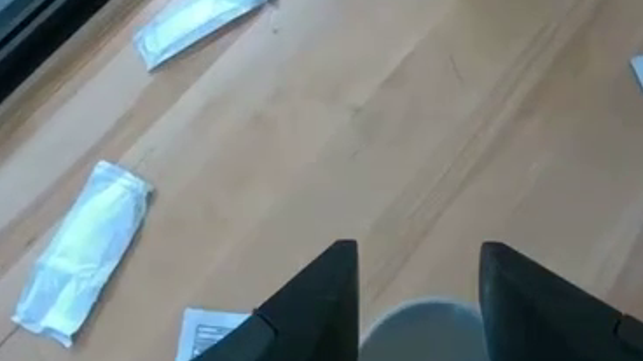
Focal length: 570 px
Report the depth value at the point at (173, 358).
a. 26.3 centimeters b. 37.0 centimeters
a
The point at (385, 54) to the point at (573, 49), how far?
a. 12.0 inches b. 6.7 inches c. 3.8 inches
c
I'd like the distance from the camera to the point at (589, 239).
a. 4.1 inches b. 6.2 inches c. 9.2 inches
c
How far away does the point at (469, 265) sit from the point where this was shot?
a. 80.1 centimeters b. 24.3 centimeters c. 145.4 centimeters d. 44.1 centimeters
b
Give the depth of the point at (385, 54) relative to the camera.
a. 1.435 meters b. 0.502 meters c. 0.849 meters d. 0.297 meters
d
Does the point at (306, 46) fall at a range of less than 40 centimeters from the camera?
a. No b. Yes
b
